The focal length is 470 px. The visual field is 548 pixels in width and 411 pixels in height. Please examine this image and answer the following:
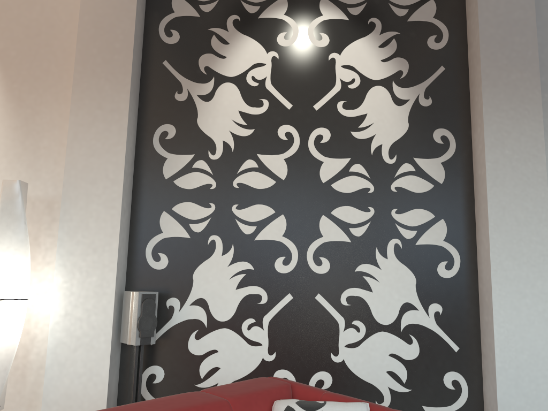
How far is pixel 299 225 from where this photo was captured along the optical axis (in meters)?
3.29

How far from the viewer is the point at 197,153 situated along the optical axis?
11.1 feet

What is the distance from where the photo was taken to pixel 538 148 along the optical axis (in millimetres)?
3164

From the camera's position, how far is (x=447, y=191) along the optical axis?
3324 mm

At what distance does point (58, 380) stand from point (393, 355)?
2143mm

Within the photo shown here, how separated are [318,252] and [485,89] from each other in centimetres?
160

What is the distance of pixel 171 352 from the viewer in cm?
316

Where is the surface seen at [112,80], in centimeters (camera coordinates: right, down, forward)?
(-111, -86, 326)

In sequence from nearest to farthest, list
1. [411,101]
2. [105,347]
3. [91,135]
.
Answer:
[105,347], [91,135], [411,101]

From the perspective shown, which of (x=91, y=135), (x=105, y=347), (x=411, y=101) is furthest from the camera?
(x=411, y=101)

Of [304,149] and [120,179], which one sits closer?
[120,179]

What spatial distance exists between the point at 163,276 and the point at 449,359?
6.55 ft

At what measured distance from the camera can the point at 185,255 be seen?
3.26 m

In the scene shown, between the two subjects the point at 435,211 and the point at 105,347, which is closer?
the point at 105,347

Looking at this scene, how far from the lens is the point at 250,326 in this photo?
3.19 metres

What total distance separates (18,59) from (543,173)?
3.79 meters

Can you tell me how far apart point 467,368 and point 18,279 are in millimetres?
2895

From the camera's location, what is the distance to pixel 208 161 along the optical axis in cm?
337

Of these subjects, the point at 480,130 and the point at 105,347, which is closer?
the point at 105,347

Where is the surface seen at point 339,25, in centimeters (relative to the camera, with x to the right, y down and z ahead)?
(49, -134, 353)

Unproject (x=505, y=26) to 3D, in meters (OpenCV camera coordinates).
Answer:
(1.62, -1.25, 3.31)

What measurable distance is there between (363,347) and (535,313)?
110cm

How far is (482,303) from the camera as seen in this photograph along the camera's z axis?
3.14 m
